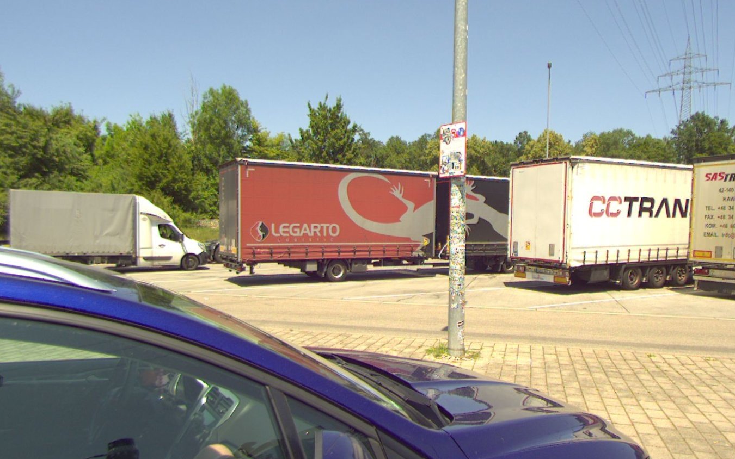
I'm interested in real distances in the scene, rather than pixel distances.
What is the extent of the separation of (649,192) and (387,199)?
897cm

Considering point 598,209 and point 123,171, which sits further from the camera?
point 123,171

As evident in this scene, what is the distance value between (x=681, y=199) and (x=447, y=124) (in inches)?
609

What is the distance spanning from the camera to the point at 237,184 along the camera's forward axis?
17.5 m

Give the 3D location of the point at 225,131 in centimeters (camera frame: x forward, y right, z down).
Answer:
(4100, -1068, -707)

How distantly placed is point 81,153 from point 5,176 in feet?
20.9

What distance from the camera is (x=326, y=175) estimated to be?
19.0 meters

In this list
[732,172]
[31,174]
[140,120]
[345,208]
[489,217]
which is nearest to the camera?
[732,172]

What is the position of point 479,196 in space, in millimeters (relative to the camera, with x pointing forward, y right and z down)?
(22246, 4690, -1326)

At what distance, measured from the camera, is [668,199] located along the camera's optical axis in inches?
706

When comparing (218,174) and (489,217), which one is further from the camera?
(489,217)

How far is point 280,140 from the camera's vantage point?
151 feet

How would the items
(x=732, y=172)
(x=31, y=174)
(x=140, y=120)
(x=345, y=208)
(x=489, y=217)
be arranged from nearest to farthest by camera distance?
(x=732, y=172) < (x=345, y=208) < (x=489, y=217) < (x=31, y=174) < (x=140, y=120)

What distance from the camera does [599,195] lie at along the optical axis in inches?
642

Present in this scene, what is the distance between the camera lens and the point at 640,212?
17.3 meters

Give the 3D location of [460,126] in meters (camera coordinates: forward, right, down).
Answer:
(6.47, 1.13, -1.18)

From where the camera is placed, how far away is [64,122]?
145ft

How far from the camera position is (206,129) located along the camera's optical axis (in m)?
42.7

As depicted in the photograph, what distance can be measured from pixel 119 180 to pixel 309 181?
2476 centimetres

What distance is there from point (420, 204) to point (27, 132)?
29.7m

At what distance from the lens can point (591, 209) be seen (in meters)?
16.1

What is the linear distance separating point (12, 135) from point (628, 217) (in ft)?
126

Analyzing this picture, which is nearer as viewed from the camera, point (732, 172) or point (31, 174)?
point (732, 172)
